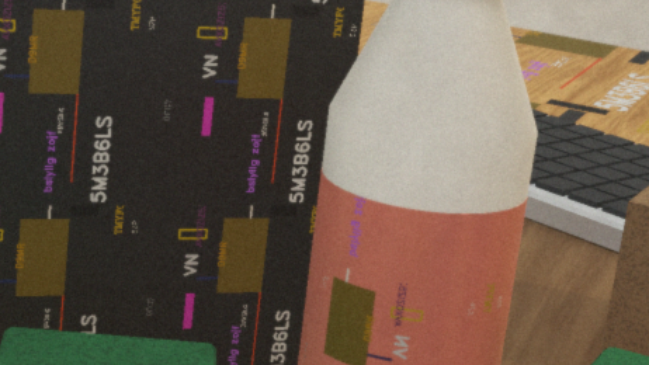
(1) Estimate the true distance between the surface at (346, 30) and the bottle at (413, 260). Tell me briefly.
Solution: approx 134 mm
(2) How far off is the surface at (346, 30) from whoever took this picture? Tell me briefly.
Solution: Maybe 538 mm.
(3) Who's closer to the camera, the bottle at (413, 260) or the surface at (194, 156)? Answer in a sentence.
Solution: The closer one is the bottle at (413, 260).
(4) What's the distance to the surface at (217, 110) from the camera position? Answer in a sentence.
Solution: I'd say 531 mm.
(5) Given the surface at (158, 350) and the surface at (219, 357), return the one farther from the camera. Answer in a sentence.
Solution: The surface at (219, 357) is more distant.
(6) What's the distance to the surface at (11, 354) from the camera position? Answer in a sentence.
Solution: I'd say 465 mm.
